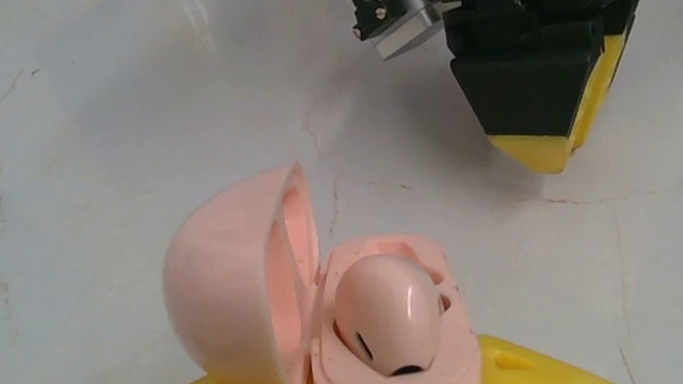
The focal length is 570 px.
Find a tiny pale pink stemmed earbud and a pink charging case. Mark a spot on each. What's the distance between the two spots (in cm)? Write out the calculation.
Tiny pale pink stemmed earbud: at (387, 301), depth ≈ 6.7 cm
Pink charging case: at (250, 294), depth ≈ 6.1 cm
Offset across the image ≈ 1.5 cm
Depth offset = 6.7 − 6.1 = 0.6 cm
Straight-line distance = √(offset across the image² + depth offset²) = √(1.5² + 0.6²) = 1.6 cm
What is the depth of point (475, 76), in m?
0.242
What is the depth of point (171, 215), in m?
0.282
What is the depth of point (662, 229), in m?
0.256
